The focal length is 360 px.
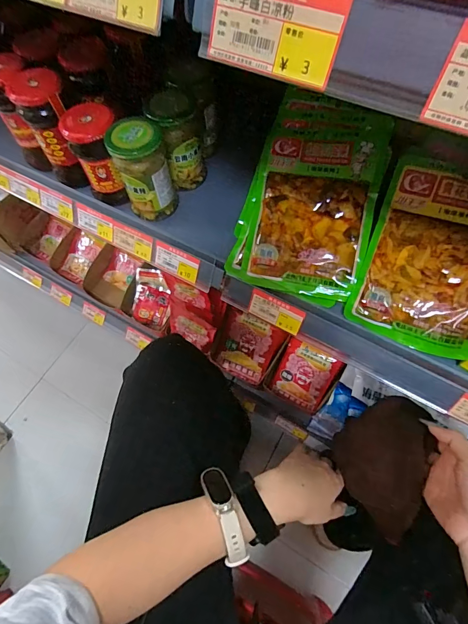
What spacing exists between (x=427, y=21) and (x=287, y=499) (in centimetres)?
35.3

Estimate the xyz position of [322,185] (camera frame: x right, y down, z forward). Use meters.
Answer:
(0.102, -0.147, 0.411)

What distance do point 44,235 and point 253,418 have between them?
717 millimetres

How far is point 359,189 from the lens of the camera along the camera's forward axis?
1.319 feet

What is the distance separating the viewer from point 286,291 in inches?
16.40

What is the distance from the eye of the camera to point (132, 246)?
499 mm

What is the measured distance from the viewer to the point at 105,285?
2.851 ft

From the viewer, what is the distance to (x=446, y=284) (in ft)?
1.219

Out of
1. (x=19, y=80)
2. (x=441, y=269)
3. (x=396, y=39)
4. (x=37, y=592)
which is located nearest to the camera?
(x=396, y=39)

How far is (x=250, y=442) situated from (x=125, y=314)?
0.386 meters

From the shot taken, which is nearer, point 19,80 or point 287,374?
point 19,80

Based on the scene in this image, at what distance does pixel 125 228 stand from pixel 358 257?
30.6cm

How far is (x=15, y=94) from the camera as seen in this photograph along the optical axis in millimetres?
416

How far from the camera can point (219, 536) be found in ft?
1.047

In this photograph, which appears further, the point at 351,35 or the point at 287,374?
the point at 287,374

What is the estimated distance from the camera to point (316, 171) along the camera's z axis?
41.6 centimetres

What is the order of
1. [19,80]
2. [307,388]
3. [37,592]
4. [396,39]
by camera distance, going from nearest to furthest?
1. [396,39]
2. [37,592]
3. [19,80]
4. [307,388]

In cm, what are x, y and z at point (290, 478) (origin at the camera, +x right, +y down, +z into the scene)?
(5.6, 16.3, 34.7)

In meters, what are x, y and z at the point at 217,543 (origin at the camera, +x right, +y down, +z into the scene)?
(-0.015, 0.207, 0.318)

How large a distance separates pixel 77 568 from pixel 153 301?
55.0 centimetres

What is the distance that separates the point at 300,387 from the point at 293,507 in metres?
0.367

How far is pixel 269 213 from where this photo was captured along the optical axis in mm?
418

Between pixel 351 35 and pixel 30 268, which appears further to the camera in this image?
pixel 30 268
